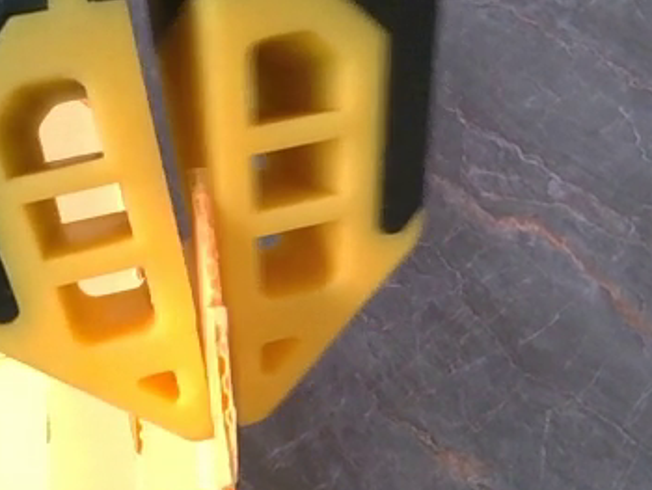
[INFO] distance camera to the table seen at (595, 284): 0.334 metres
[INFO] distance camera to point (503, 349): 0.322 metres
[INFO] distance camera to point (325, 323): 0.098 metres
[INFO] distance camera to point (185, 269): 0.086 metres
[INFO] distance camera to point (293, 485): 0.297 metres
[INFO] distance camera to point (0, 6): 0.066 metres
